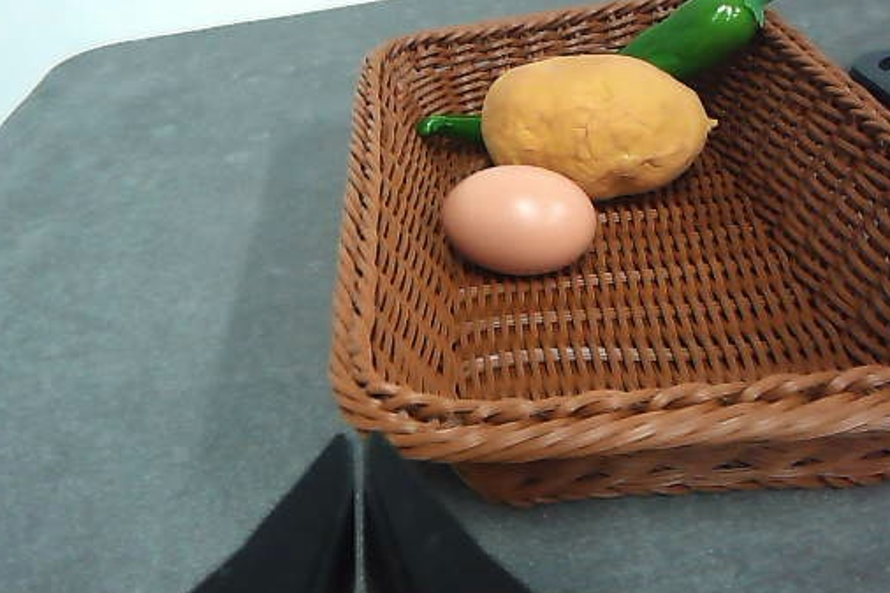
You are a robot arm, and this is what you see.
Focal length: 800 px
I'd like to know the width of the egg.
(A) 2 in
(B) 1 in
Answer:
A
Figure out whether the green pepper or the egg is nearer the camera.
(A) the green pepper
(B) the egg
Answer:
B
